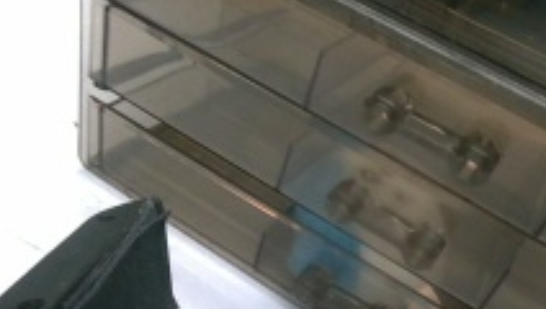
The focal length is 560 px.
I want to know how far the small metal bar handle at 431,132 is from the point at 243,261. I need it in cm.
8.8
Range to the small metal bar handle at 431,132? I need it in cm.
13.9
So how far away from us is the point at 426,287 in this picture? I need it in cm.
15.9
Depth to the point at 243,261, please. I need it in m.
0.197
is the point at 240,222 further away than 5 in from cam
Yes.
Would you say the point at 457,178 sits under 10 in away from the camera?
Yes.
